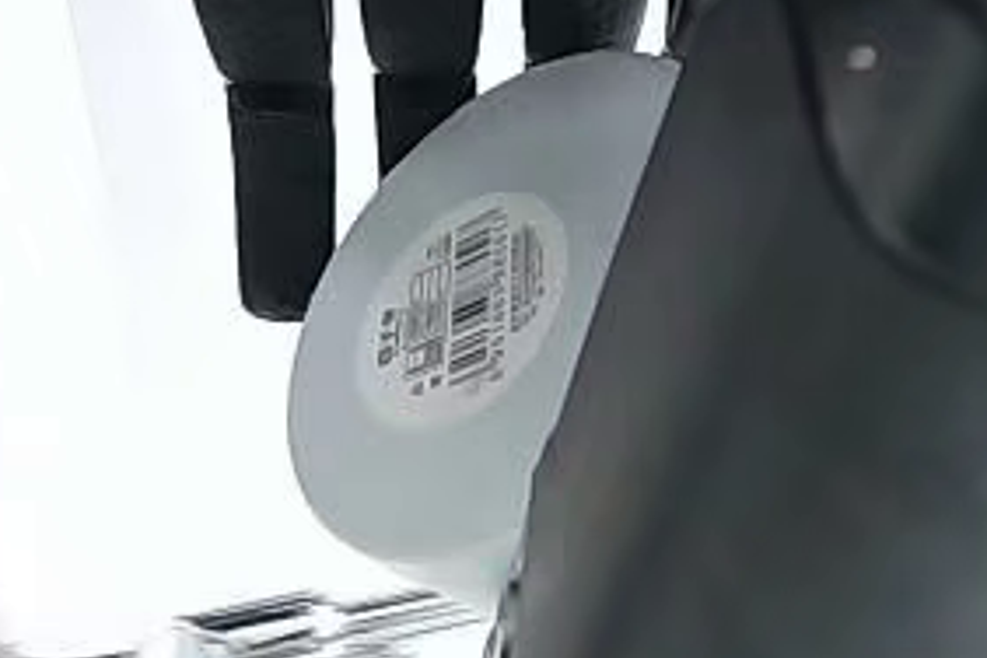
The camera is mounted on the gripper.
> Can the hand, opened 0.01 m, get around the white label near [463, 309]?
nope
